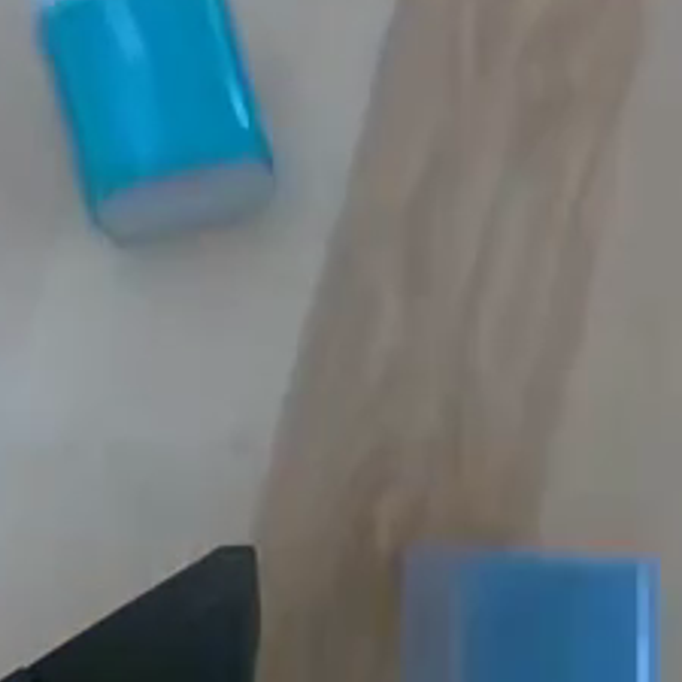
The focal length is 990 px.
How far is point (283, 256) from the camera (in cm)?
16.6
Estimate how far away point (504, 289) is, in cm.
17.2
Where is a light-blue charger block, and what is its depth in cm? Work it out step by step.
Location: (134, 13)
Opposite edges: (63, 108), (241, 57)
Span in pixels = sqrt((241 - 63)^2 + (108 - 57)^2) = 185 px
Physical span ≈ 2.6 cm
Depth = focal length * physical span / span in pixels = 990 * 2.6 / 185 = 13.9 cm
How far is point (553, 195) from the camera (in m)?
0.18
